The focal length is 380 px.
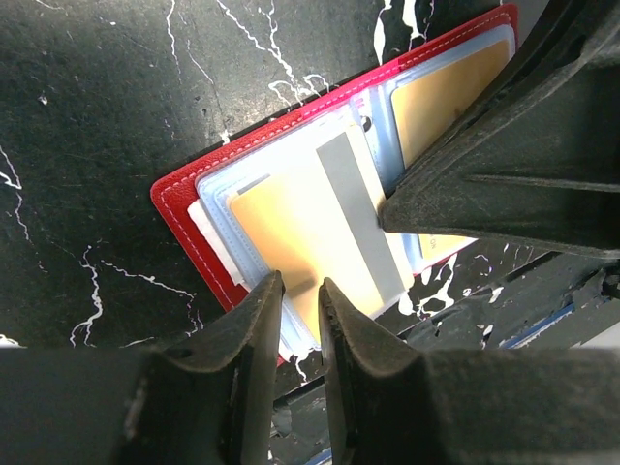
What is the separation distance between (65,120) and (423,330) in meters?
0.21

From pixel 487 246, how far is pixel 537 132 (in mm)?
111

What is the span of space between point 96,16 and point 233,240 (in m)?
0.08

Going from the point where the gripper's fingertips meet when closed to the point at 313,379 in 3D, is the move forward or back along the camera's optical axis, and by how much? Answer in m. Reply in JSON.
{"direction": "forward", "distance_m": 0.052}

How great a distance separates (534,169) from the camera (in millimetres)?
123

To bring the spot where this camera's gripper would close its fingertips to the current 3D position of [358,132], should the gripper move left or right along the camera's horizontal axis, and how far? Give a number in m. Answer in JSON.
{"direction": "right", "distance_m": 0.022}

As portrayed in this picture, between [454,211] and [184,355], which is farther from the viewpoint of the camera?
[454,211]

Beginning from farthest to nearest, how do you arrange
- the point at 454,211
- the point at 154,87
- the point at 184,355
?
the point at 454,211 > the point at 154,87 > the point at 184,355

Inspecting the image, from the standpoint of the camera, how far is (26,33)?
0.314ft

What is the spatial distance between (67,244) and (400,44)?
136 millimetres

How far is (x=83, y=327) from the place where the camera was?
0.14 m

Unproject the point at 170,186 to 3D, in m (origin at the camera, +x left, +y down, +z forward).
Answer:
(0.044, -0.016, 0.125)

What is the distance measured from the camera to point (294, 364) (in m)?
0.19

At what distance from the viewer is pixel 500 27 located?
0.15 meters

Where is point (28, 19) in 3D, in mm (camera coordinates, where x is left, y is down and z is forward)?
(69, -54, 95)

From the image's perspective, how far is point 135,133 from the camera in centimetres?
11.6

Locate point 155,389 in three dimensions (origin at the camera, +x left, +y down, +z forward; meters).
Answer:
(0.014, 0.015, 0.036)

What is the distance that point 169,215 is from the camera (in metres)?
0.13

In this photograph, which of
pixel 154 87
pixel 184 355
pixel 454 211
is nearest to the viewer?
pixel 184 355

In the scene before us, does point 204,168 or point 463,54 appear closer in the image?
point 204,168

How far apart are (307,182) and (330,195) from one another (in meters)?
0.01

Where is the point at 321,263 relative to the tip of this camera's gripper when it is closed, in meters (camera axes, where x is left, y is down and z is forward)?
(-0.009, -0.008, 0.005)

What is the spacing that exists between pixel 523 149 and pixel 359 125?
0.06 meters

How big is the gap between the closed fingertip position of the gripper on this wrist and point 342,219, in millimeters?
30

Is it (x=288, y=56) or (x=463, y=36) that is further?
(x=463, y=36)

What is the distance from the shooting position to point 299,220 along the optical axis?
0.14 m

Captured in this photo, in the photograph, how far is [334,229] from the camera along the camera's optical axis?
5.89 inches
